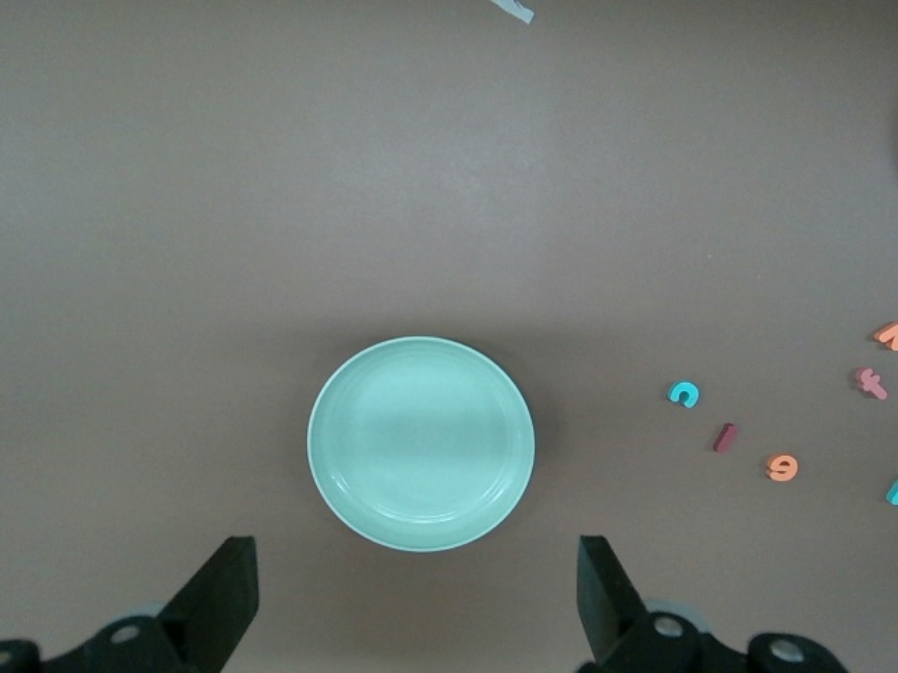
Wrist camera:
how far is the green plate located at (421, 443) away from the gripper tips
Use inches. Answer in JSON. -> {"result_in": 13.1}
